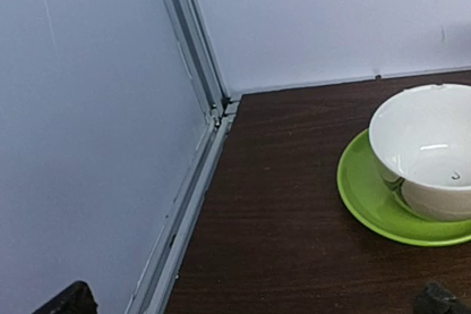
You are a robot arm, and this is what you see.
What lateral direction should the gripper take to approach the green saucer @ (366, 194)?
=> right
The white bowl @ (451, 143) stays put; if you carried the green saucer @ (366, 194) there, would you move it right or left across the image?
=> right
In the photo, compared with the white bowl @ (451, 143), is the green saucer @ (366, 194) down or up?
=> down
